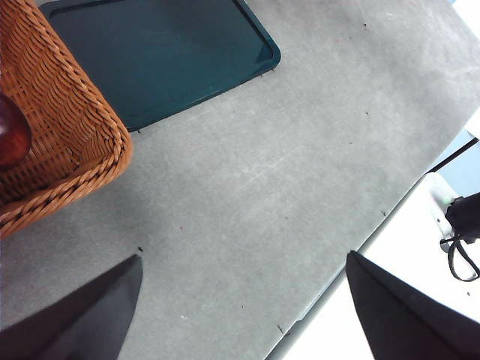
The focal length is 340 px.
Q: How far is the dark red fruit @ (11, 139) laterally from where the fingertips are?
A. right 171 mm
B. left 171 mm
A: B. left 171 mm
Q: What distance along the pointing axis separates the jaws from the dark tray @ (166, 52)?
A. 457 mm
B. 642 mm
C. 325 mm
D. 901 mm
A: C. 325 mm
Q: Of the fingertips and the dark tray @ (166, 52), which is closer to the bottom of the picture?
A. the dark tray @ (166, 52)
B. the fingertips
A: B. the fingertips
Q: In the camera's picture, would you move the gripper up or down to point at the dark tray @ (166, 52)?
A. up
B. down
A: A. up
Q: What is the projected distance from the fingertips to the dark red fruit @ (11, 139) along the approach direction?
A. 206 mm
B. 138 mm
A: B. 138 mm
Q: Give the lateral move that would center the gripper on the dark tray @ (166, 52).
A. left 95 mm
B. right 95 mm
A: A. left 95 mm
